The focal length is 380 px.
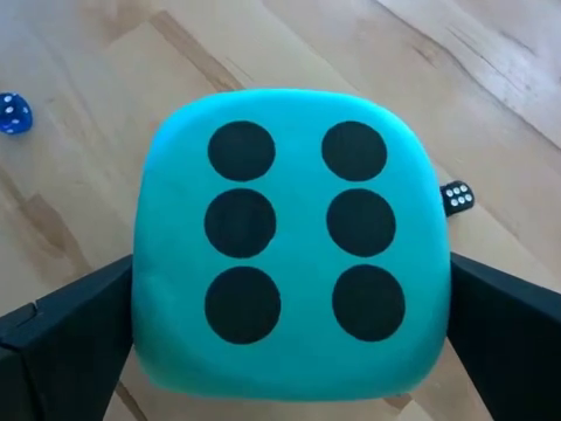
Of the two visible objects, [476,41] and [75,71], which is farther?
[476,41]

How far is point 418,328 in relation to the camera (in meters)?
0.088

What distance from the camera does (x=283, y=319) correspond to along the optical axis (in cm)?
8.5

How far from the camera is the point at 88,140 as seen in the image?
0.179m

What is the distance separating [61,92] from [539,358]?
8.38 inches

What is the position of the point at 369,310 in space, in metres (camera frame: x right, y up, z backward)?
(0.020, -0.023, -0.087)

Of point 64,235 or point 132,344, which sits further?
point 64,235

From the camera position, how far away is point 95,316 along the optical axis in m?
0.076

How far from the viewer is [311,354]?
8.4 cm

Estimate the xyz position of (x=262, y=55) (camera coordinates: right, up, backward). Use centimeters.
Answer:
(-1.0, 8.3, -20.2)

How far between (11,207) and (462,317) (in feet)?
0.603

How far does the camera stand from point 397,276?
0.295 ft

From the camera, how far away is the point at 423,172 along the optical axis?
3.84 inches

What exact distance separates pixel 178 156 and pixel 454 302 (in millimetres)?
78

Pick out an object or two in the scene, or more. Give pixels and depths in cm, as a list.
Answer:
- teal die (290, 239): 9.0 cm

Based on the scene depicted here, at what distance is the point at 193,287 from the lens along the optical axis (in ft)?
0.280

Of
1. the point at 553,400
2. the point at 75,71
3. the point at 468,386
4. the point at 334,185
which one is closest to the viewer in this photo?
the point at 553,400

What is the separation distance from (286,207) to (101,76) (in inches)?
5.97
